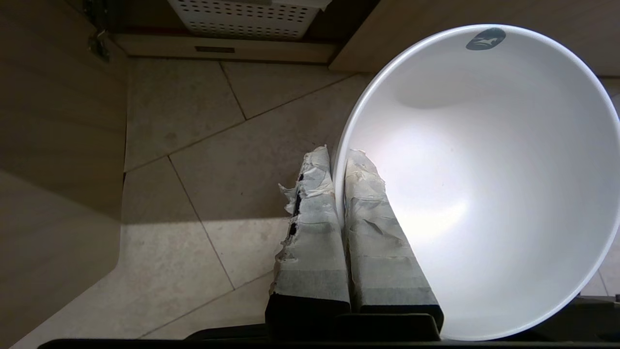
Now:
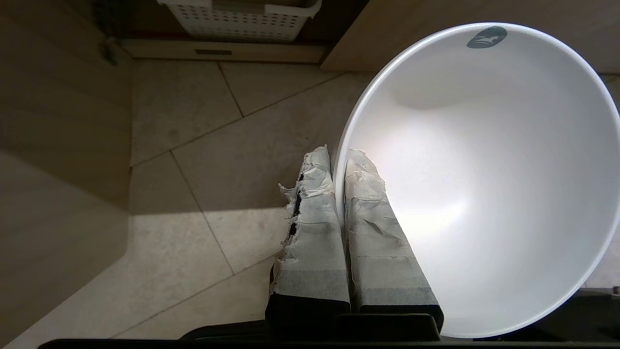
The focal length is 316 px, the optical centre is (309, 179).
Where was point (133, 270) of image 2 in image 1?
[125, 284]
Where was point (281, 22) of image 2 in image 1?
[288, 15]
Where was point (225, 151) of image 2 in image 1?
[227, 156]
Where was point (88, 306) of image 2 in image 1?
[75, 323]
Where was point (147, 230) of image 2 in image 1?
[141, 241]
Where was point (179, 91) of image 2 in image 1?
[178, 92]
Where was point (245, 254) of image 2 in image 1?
[246, 267]
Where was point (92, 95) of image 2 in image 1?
[80, 93]
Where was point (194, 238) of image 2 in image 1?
[192, 250]
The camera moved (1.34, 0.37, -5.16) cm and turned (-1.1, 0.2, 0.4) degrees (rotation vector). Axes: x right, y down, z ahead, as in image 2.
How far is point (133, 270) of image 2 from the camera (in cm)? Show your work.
In image 1: (125, 284)
Lens distortion: small
Corrected for the turn = (125, 284) rotated by (1.1, -0.2, -0.4) degrees = (125, 279)
Disparity in y = 279 − 270 = 9 px, too small to triangulate
Depth by eye ≈ 72.3 cm
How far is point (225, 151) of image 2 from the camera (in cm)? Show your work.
In image 1: (227, 156)
Lens distortion: small
Corrected for the turn = (227, 156) rotated by (1.1, -0.2, -0.4) degrees = (226, 150)
Disparity in x = 226 − 225 = 1 px, too small to triangulate
Depth by eye ≈ 74.8 cm
